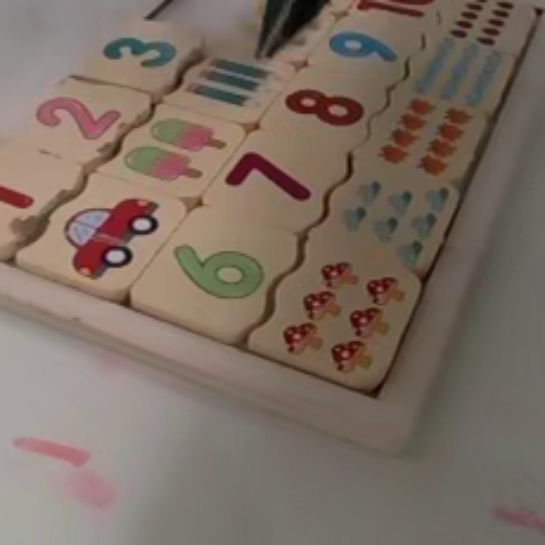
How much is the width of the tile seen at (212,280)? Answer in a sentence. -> I'd put it at 2.7 cm.
